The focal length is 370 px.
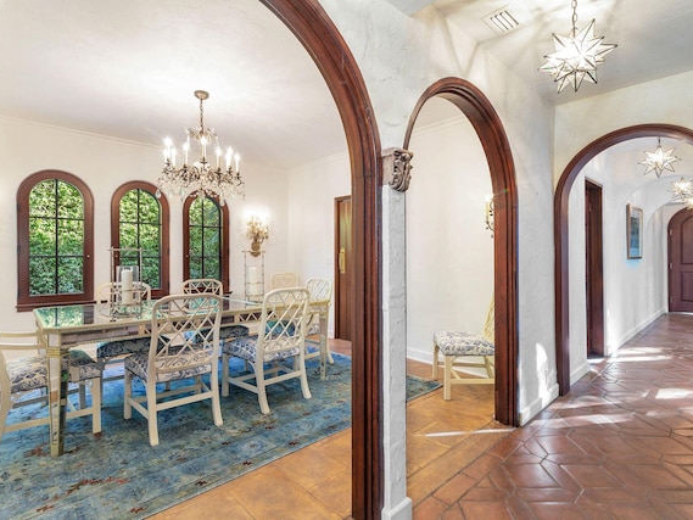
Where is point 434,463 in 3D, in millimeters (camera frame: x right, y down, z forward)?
(529, 1229, 2235)

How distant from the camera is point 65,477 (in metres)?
2.05

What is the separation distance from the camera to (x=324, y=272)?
5732mm

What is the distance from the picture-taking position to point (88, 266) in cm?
438

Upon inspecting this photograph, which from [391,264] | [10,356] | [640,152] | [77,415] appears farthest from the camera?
[640,152]

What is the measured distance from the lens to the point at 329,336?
5.69 meters

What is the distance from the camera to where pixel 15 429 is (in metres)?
2.28

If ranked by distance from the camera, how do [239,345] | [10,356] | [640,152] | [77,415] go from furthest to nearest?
[640,152] > [10,356] > [239,345] > [77,415]

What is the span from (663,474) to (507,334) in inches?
43.2

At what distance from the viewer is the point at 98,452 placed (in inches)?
90.9

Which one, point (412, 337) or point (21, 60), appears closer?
point (21, 60)

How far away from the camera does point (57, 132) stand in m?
4.16

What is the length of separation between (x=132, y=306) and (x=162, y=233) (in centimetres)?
202

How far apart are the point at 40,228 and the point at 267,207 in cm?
287

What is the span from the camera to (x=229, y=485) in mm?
1989

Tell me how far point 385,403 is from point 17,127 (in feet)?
15.7

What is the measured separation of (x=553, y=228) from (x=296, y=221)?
12.9ft

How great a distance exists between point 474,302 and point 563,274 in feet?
2.92

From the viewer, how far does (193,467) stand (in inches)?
84.6

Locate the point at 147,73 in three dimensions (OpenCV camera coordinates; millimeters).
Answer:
(-1562, -1465, 2891)

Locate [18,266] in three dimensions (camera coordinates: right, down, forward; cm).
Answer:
(-356, 7, 398)

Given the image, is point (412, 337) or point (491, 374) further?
point (412, 337)

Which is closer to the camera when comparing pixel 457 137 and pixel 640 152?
pixel 457 137
